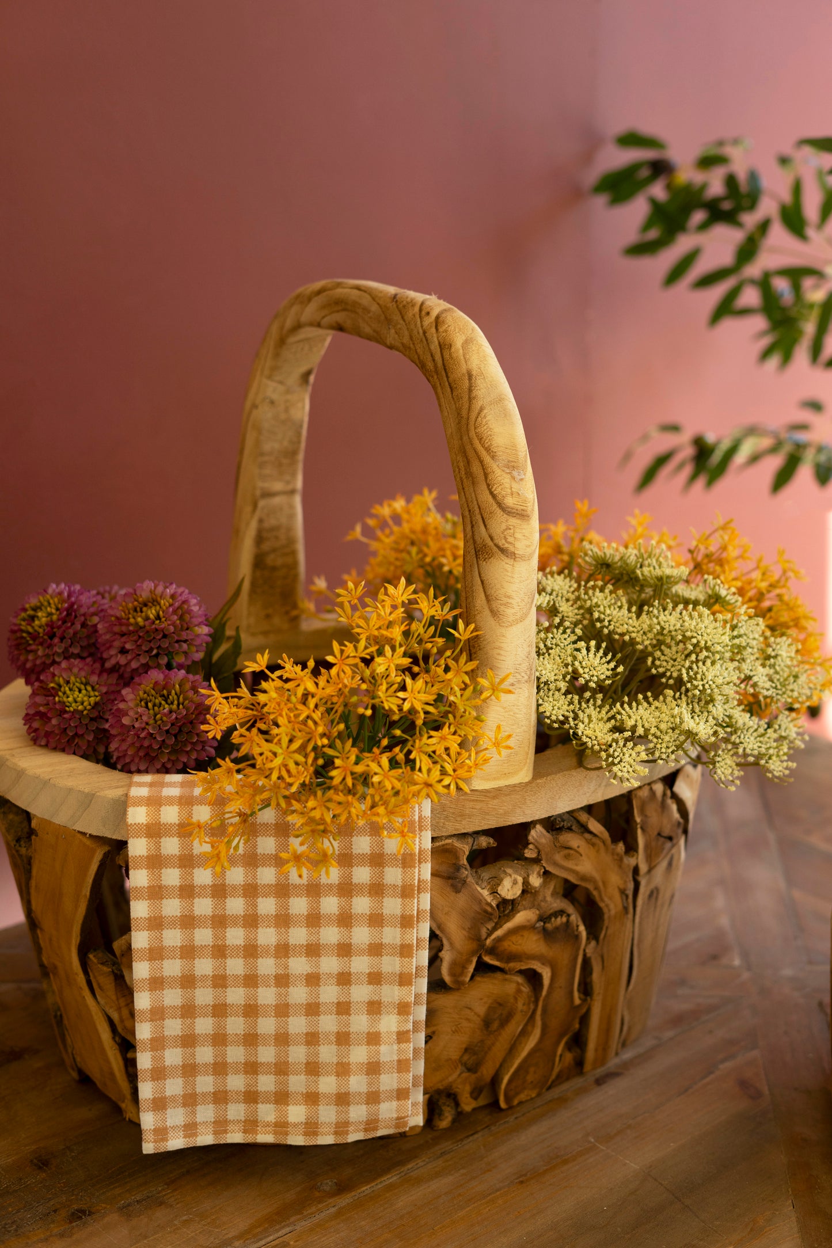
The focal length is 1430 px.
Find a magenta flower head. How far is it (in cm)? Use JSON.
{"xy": [152, 629], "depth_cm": 79.3}
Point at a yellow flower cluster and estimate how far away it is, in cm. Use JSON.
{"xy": [350, 730], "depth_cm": 73.1}
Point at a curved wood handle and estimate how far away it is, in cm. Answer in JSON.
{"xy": [471, 464], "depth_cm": 73.5}
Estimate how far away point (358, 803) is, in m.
0.694
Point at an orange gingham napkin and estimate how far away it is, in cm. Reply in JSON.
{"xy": [273, 981], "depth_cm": 74.2}
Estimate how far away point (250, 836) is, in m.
0.720
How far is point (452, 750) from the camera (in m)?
0.698
